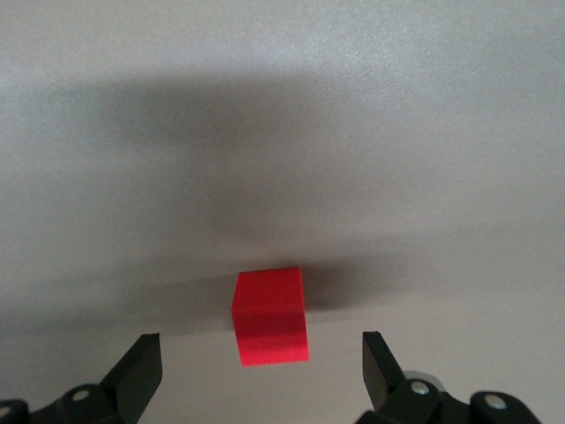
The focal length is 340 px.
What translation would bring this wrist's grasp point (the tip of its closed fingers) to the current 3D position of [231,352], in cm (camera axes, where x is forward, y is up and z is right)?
(4.9, -2.7, -2.2)

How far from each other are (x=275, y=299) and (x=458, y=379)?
145 millimetres

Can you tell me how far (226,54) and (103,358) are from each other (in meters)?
0.19

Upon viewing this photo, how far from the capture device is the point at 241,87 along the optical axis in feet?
0.52

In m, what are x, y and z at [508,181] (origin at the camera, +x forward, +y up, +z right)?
(0.176, 0.017, 0.117)

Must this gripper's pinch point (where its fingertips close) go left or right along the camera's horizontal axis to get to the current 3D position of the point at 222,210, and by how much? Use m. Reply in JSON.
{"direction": "left", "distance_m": 0.022}

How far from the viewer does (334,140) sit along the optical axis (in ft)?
0.55

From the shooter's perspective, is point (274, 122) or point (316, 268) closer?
point (274, 122)

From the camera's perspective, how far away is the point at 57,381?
0.717 feet

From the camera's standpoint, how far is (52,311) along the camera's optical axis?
201 millimetres

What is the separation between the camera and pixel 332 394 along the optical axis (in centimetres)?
22.5

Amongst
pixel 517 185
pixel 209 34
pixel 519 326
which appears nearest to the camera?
pixel 209 34

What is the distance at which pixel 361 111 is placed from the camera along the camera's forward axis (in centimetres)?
16.4

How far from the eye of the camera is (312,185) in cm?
17.6

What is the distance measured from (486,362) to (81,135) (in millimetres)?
270

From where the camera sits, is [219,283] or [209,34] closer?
[209,34]

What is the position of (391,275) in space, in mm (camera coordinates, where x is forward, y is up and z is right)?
(194, -35, 61)

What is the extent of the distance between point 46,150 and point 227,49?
0.10m

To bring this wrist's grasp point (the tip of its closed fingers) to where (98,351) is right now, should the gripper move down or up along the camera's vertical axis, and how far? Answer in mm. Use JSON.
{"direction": "down", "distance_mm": 26}

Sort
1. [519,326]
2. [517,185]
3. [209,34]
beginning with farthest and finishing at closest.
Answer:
[519,326], [517,185], [209,34]

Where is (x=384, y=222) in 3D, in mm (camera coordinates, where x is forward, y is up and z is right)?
(183, -5, 54)

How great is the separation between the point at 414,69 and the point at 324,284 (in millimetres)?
121

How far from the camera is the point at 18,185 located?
0.17 m

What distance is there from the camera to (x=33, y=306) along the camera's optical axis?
200mm

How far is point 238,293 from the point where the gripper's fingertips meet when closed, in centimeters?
2.6

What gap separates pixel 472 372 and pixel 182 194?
0.696 ft

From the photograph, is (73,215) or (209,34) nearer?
(209,34)
